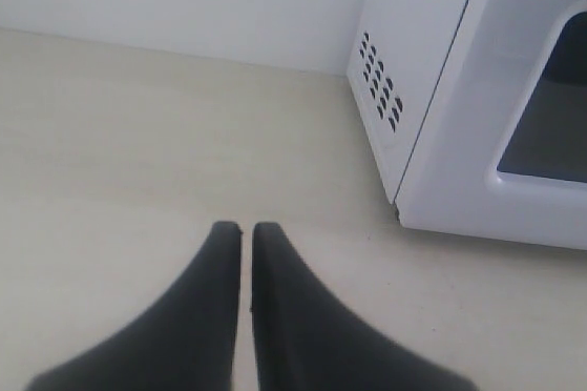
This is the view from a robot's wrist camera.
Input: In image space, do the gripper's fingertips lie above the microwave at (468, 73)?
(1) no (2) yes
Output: (1)
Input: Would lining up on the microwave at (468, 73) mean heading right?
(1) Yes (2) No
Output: (1)
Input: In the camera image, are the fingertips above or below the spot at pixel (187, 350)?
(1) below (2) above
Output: (2)
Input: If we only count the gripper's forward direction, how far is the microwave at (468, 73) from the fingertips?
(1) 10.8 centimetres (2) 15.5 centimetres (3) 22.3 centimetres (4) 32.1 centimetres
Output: (3)
